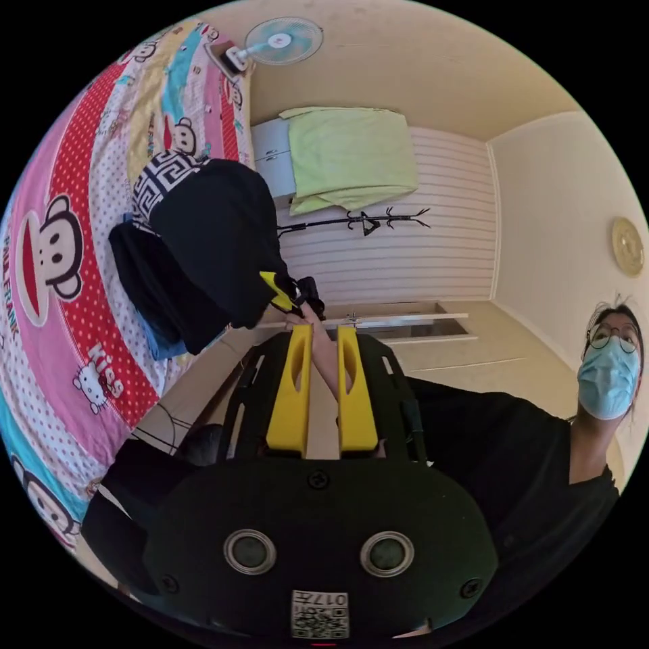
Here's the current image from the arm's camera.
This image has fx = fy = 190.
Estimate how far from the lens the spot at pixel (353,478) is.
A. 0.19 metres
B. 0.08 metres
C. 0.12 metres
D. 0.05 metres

D

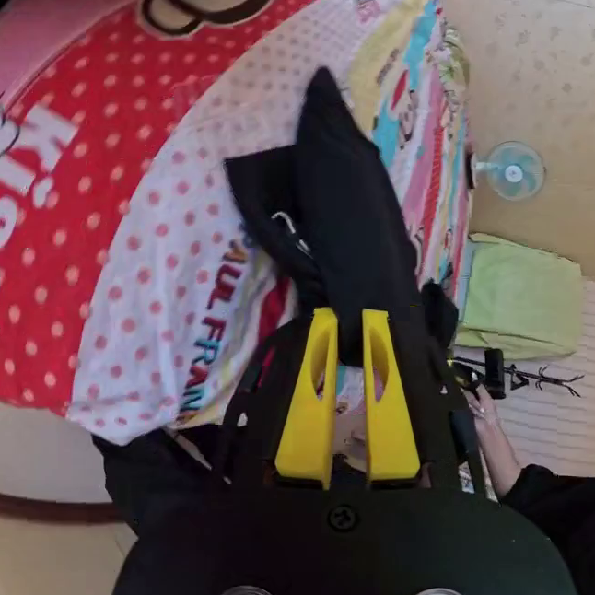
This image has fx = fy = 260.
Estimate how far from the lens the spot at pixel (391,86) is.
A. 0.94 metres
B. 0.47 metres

B

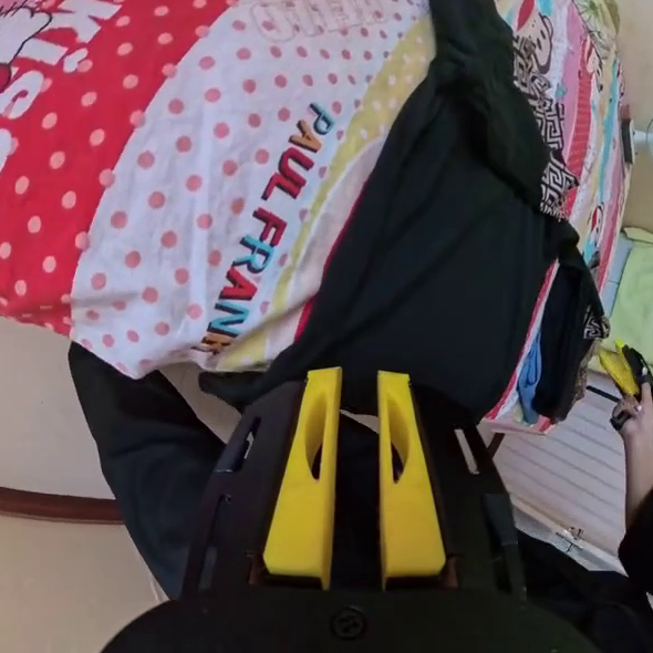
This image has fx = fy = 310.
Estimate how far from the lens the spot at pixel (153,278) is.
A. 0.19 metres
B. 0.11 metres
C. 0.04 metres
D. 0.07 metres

A

